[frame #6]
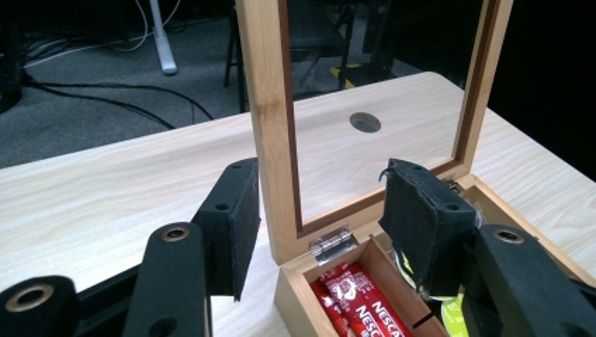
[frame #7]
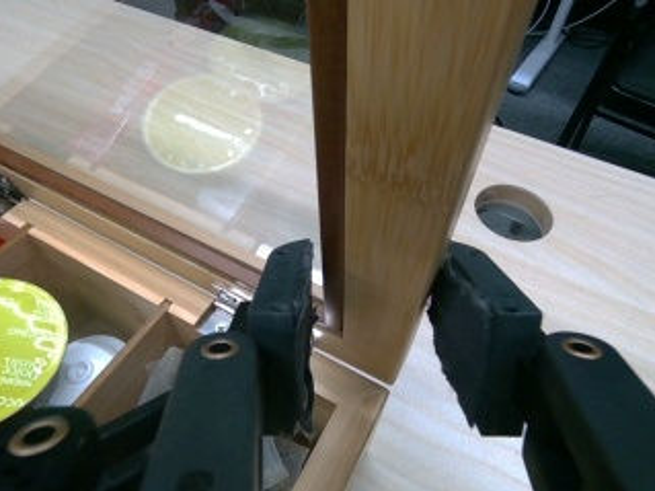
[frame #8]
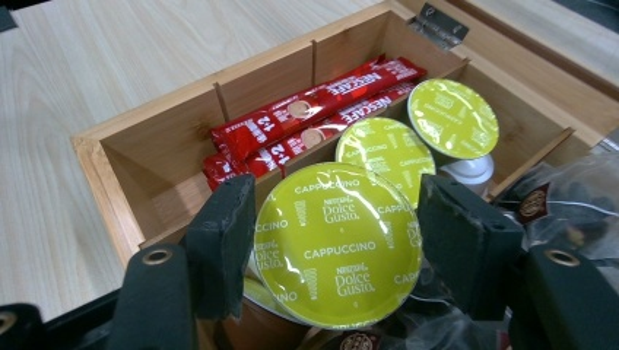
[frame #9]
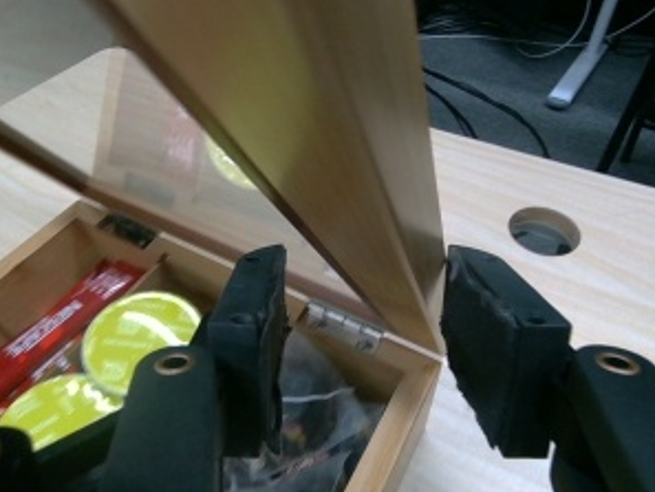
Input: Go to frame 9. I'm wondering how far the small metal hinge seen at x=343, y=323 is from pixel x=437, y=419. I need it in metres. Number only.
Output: 0.090
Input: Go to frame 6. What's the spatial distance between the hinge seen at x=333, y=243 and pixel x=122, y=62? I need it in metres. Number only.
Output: 1.762
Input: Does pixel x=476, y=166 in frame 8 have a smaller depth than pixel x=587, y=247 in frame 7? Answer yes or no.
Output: Yes
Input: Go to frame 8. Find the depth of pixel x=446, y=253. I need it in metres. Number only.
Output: 0.081
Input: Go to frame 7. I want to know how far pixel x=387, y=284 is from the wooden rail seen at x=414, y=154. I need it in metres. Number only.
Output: 0.032
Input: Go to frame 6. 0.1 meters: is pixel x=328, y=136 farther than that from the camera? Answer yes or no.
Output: Yes
